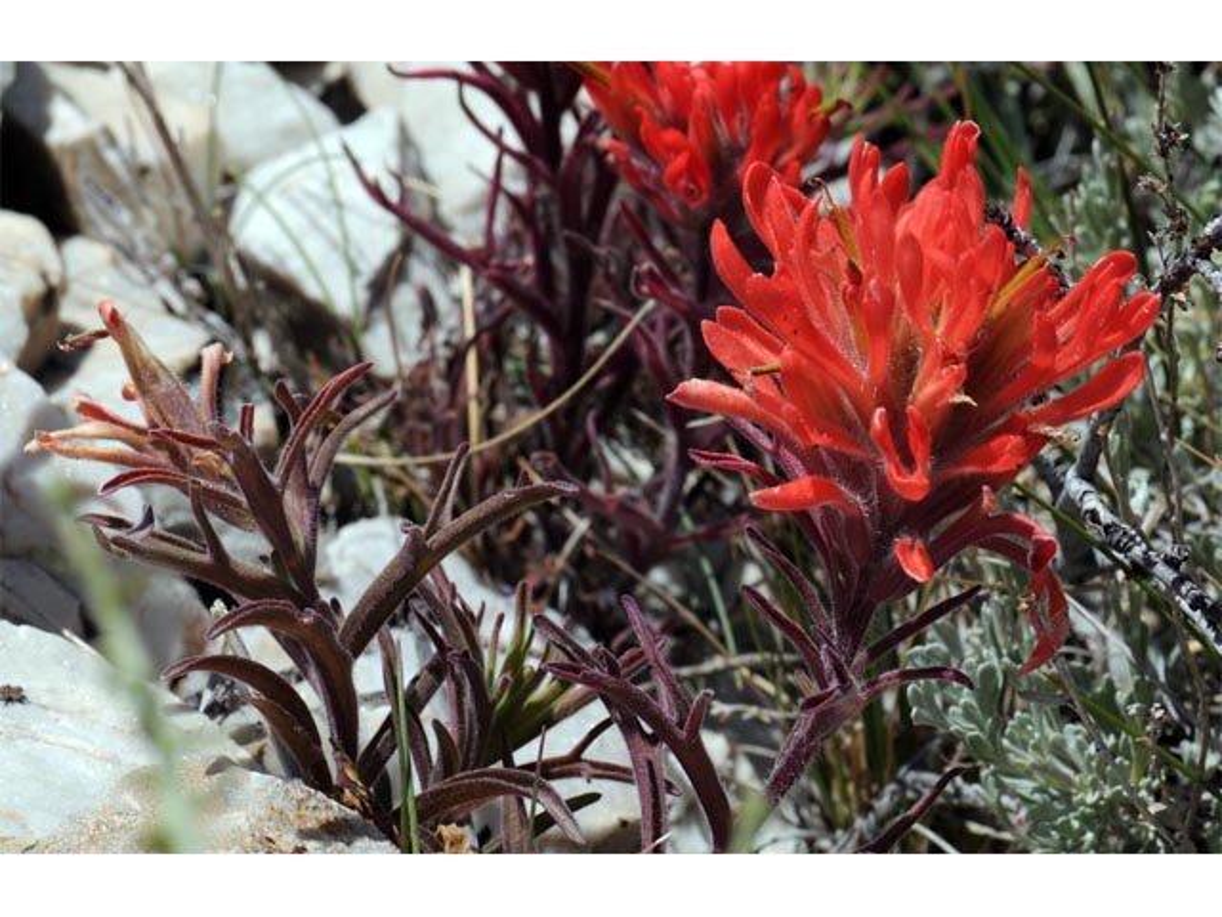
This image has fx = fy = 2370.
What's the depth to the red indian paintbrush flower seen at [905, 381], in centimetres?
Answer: About 31.7 centimetres
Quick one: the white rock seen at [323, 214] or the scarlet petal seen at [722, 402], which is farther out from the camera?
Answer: The white rock
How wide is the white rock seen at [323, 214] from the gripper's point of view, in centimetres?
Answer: About 3.7 centimetres
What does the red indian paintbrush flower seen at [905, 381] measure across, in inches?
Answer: About 2.4 inches
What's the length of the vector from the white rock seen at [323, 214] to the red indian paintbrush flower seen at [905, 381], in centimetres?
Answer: About 24.2 centimetres
